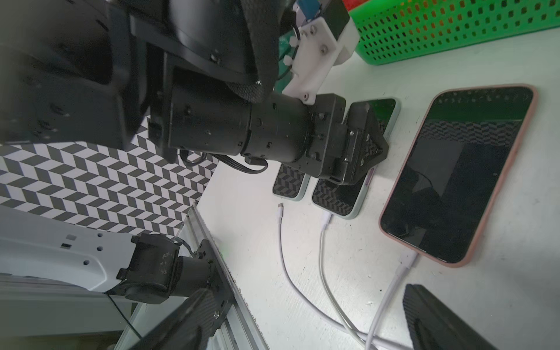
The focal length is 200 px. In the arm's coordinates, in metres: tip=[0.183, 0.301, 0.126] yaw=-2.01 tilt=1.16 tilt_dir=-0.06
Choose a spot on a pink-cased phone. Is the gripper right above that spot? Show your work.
Pink-cased phone: pixel (454, 176)
Spot straight below the gripper: (384, 302)
Error right in the image ≈ 0.082 m
Error up in the image ≈ 0.086 m
Image right, in the arm's axes = (cos(yaw), sin(yaw)) = (cos(-2.01), sin(-2.01)) = (-0.425, -0.905)
Image up, in the arm's axes = (-sin(yaw), cos(yaw)) = (0.905, -0.425)
Move = error right × image right + error up × image up = 0.082 × (-0.425, -0.905) + 0.086 × (0.905, -0.425) = (0.043, -0.111) m
Goal = tip + move = (0.183, 0.301) + (0.043, -0.111) = (0.226, 0.190) m
Length of the move = √(0.043² + (-0.111)²) = 0.119 m
Lined up (within 0.02 m)? 0.119 ≥ 0.02, so no
